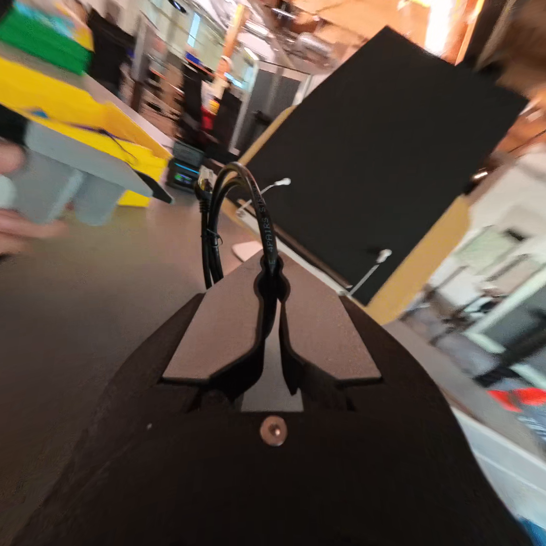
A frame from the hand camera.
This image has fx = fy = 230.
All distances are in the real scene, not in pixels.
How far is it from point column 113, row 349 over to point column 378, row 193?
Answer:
As the crow flies, point column 113, row 349 to point column 378, row 193 is 37.7 cm.
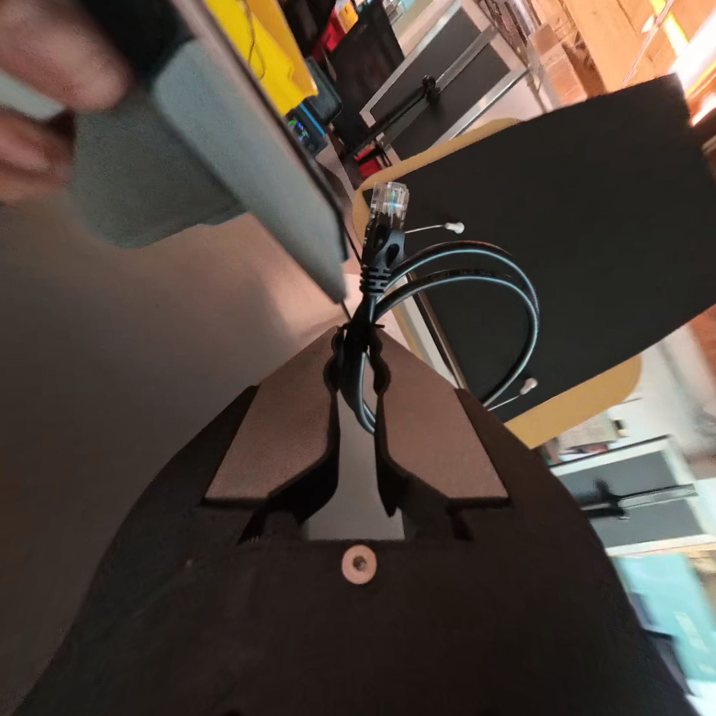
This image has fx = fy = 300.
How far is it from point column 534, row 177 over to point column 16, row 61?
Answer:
As the crow flies, point column 534, row 177 to point column 16, row 61 is 40.3 cm.
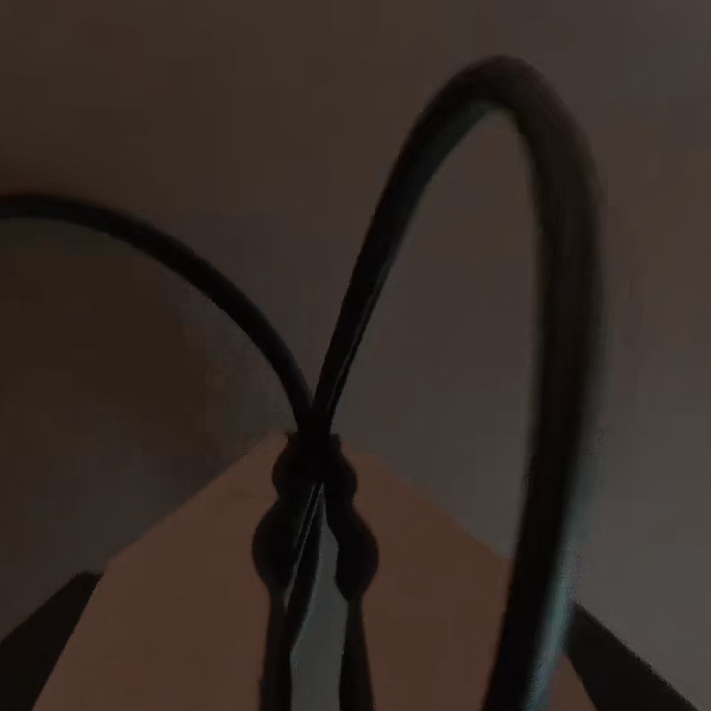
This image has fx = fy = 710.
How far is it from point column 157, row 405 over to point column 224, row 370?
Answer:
As the crow flies, point column 157, row 405 to point column 224, row 370 is 1.7 cm.
